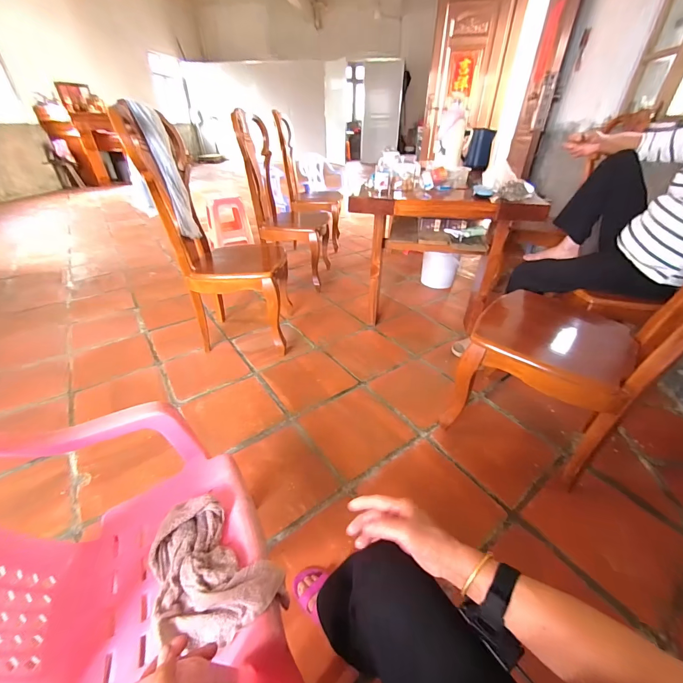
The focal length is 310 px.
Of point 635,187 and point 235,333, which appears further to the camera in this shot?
point 235,333

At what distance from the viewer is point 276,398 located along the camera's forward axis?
4.210 feet

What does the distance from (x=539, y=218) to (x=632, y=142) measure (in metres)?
0.36

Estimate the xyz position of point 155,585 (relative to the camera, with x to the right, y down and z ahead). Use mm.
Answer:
(-314, 412, 529)

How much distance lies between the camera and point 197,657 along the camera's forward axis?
343mm

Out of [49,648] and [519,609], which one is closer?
[519,609]

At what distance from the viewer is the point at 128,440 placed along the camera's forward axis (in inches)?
43.19

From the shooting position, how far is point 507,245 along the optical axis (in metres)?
2.04

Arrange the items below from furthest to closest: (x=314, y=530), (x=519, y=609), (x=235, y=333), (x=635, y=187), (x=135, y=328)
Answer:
(x=135, y=328) → (x=235, y=333) → (x=635, y=187) → (x=314, y=530) → (x=519, y=609)

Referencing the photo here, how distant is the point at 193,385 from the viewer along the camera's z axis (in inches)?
53.54

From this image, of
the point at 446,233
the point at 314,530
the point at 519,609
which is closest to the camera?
the point at 519,609

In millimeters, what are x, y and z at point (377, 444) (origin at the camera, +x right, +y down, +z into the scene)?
(124, 359, 1090)

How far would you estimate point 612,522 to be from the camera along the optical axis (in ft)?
2.93

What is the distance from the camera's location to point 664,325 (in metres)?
0.86

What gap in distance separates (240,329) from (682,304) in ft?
5.58

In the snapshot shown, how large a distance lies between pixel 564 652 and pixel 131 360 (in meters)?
1.86

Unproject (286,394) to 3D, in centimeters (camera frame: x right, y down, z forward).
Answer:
(-22.7, 22.1, 130.0)

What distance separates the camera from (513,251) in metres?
2.05

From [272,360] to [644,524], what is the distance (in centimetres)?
137.7

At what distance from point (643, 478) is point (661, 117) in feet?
5.93

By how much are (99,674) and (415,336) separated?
1.59 m

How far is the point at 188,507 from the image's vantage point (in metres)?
0.59

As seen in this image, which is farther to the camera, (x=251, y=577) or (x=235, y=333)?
(x=235, y=333)
